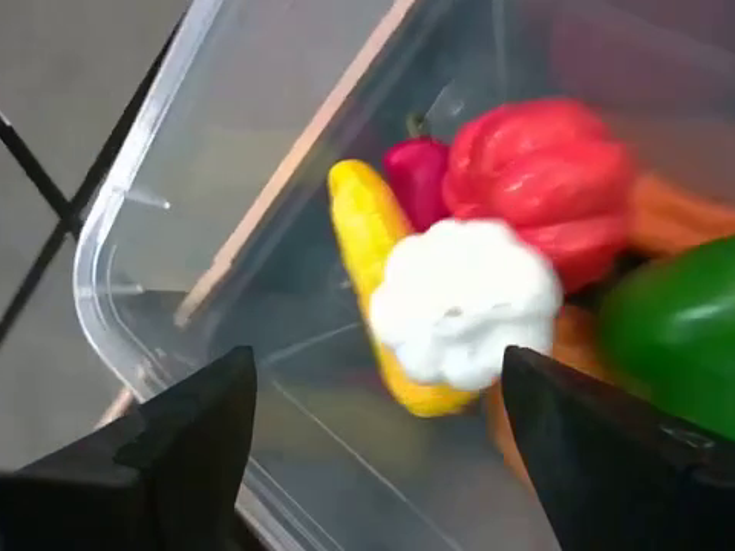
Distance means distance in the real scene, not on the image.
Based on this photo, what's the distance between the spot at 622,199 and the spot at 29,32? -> Approximately 2101 mm.
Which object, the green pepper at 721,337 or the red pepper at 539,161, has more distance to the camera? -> The red pepper.
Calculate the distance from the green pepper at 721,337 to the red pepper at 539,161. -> Approximately 90 mm.
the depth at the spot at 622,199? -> Approximately 199 mm.
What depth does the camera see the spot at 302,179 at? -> Approximately 284 mm.
